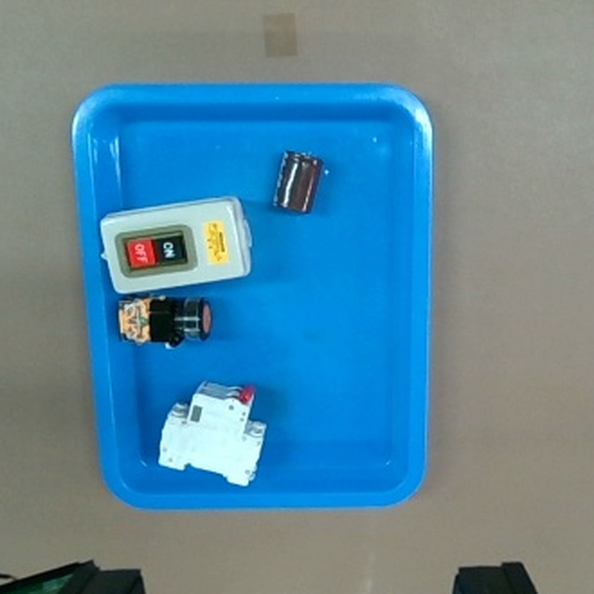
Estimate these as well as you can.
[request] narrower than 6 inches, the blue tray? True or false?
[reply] false
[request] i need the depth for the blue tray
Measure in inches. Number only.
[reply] 22.5
